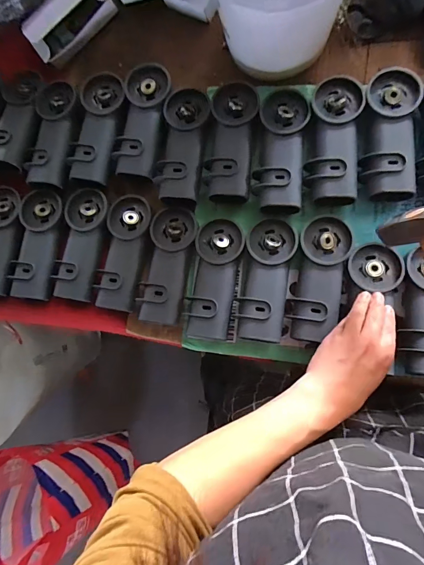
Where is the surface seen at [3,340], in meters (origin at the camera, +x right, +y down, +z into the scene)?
(-0.556, 0.156, 0.926)

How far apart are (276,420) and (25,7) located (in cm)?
71.4

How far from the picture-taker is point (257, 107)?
46.7 centimetres

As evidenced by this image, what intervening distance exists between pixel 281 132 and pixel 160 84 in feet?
0.632

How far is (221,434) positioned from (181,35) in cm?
56.4

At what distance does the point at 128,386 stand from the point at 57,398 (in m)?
0.274

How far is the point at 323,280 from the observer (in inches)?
17.45

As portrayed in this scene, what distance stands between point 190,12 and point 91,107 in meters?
0.204

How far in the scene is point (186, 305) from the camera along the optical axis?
19.29 inches

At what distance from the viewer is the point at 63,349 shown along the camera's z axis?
1082mm

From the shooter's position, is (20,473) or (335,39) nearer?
(335,39)

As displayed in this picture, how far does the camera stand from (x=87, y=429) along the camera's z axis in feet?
4.030

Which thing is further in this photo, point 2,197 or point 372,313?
point 2,197

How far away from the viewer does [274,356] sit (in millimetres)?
478

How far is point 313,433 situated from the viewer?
32.1 centimetres

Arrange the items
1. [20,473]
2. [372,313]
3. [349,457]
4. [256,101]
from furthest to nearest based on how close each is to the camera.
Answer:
[20,473]
[256,101]
[372,313]
[349,457]

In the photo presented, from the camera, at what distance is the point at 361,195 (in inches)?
18.24

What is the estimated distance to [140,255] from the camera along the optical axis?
49.1 cm

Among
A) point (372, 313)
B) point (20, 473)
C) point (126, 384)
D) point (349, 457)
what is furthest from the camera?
point (126, 384)

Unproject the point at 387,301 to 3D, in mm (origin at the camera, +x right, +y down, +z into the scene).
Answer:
(217, 23, 429)

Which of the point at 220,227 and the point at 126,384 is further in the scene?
the point at 126,384

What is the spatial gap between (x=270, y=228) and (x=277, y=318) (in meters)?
0.121

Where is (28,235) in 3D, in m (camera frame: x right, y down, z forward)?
(-0.273, -0.069, 0.517)
